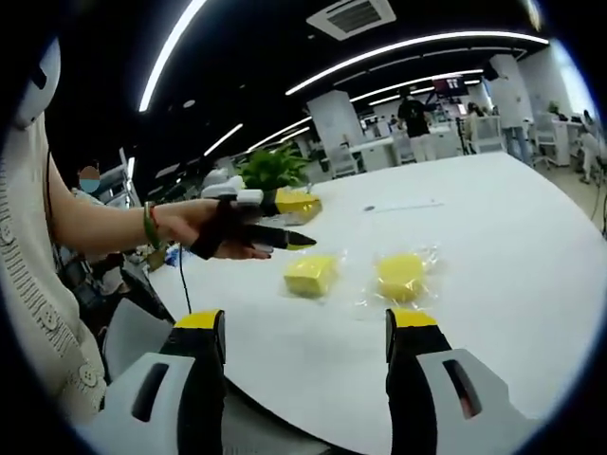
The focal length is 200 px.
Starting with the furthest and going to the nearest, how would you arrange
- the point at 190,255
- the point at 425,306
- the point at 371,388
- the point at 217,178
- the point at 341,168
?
the point at 341,168, the point at 190,255, the point at 217,178, the point at 425,306, the point at 371,388

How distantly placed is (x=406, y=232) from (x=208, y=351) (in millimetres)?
459

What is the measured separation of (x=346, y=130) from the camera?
5112mm

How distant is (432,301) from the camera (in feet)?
0.762

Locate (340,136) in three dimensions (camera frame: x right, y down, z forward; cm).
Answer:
(98.7, -250.2, 518.1)

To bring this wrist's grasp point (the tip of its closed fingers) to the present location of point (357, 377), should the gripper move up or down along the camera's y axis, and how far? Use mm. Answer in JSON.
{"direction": "down", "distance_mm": 126}

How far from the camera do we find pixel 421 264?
26.2cm

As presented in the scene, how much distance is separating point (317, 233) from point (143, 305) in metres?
1.098

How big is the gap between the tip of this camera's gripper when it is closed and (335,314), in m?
0.194

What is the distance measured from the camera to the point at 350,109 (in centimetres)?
490.9

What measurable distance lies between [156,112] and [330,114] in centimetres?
438.3

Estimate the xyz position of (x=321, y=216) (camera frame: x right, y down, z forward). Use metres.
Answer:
(0.060, -0.032, 0.746)

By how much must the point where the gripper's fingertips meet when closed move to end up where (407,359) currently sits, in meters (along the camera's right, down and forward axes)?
(0.029, -0.002, -0.069)

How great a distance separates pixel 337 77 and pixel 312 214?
17.071 ft

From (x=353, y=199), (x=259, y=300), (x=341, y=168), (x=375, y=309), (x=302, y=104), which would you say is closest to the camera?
(x=375, y=309)

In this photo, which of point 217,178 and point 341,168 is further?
point 341,168

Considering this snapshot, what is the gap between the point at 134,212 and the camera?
215 mm

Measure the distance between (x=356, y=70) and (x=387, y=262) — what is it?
18.313 feet

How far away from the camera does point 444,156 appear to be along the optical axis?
2.340 m

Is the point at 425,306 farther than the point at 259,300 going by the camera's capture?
No

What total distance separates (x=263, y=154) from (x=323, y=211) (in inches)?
14.63

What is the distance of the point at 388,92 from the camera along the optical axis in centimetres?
438.1

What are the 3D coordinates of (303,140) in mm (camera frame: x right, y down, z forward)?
(-50, -2342, 5225)

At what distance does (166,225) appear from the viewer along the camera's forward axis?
23.0cm

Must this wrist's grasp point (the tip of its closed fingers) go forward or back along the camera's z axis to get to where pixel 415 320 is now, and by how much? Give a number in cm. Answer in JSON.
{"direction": "back", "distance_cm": 4.6}

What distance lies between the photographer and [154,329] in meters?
0.276

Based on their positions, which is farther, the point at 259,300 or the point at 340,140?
the point at 340,140
